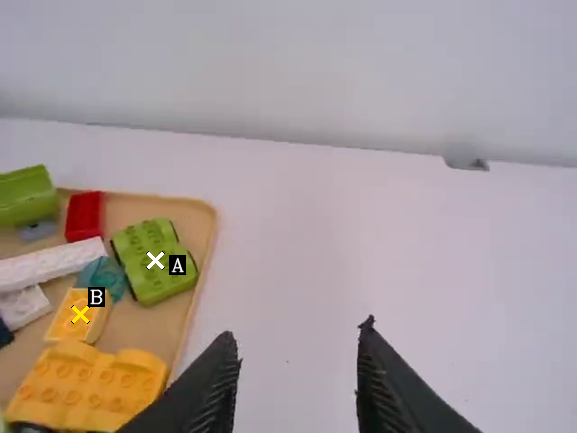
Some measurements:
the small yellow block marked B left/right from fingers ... 18.2 cm left
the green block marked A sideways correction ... 13.7 cm left
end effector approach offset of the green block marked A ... 21.9 cm
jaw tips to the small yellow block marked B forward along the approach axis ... 15.7 cm
